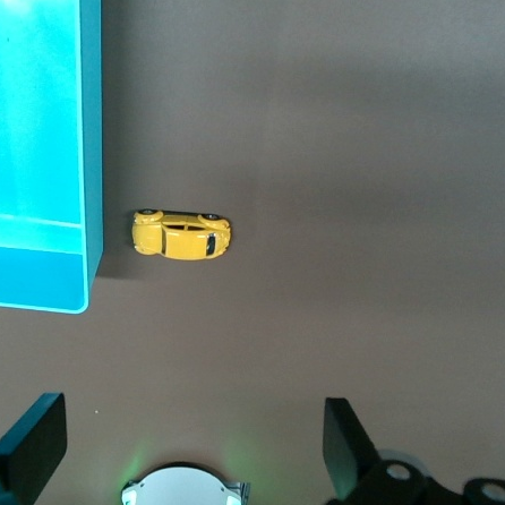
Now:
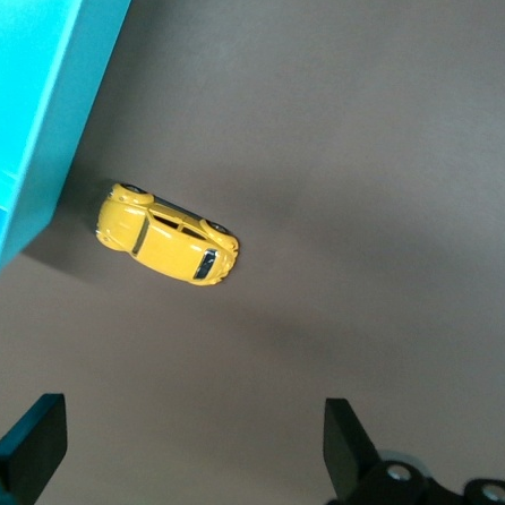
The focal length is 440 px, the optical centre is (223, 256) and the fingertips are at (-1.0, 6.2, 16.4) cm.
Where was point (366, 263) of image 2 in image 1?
[318, 205]
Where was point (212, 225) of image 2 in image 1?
[206, 217]
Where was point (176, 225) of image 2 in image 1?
[182, 227]
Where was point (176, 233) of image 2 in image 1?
[184, 232]
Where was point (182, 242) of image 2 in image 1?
[190, 236]
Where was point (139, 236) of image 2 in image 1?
[162, 241]
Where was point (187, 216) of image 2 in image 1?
[188, 217]
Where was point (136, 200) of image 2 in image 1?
[152, 219]
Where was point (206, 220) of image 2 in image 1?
[201, 214]
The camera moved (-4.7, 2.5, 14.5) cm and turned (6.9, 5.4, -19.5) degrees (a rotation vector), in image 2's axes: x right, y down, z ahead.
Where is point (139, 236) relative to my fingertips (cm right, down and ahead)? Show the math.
In image 1: (162, 241)
Lens distortion: small
Without the rotation = (162, 241) rotated by (-6.9, -5.4, 19.5) degrees = (119, 266)
Shift in y = 266 - 236 = 30 px
Pixels from centre = 266 - 256 = 10 px
Depth = (focal length × move down - pixels from centre × move ahead) / shift = (440 × 2.5 - 10 × 14.5) / 30 = (1100 - 145) / 30 = 955 / 30 = 31.8 cm
Right of the camera = (x - centre x) × depth / focal length = (139 - 223) × 31.8 / 440 = -6.1 cm
Down from the camera = (y - centre y) × depth / focal length = (236 - 256) × 31.8 / 440 = -1.4 cm
Offset = (right, down, depth) - fingertips = (-6.1, -1.4, 31.8) - (-1.0, 6.2, 16.4) = (-5.1, -7.6, 15.4) cm
Would the fingertips close on that exact spot? no
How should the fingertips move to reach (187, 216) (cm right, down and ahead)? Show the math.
In image 1: (188, 217)
Lens distortion: small
Without the rotation = (188, 217) rotated by (-6.9, -5.4, 19.5) degrees = (153, 252)
Shift in y = 252 - 216 = 36 px
Pixels from centre = 252 - 256 = -4 px
Depth = (focal length × move down - pixels from centre × move ahead) / shift = (440 × 2.5 - (-4) × 14.5) / 36 = (1100 - (-58)) / 36 = 1158 / 36 = 32.2 cm
Right of the camera = (x - centre x) × depth / focal length = (187 - 223) × 32.2 / 440 = -2.6 cm
Down from the camera = (y - centre y) × depth / focal length = (216 - 256) × 32.2 / 440 = -2.9 cm
Offset = (right, down, depth) - fingertips = (-2.6, -2.9, 32.2) - (-1.0, 6.2, 16.4) = (-1.6, -9.1, 15.8) cm
Would the fingertips close on that exact spot? no
